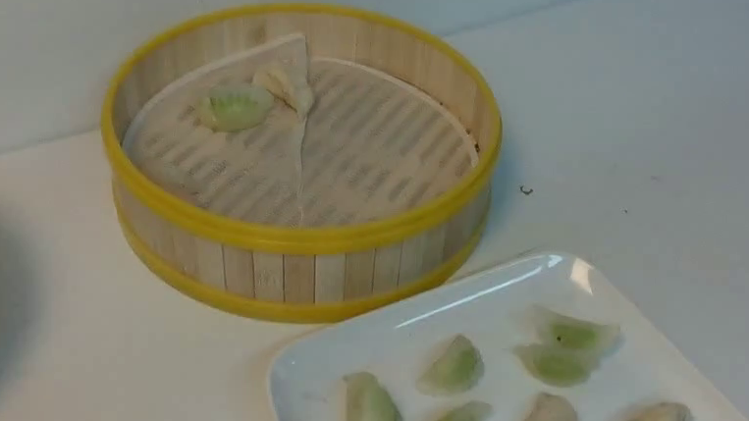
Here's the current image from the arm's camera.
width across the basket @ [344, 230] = 23.3 cm
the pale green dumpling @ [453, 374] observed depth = 49.8 cm
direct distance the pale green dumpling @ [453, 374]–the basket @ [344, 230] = 10.2 cm
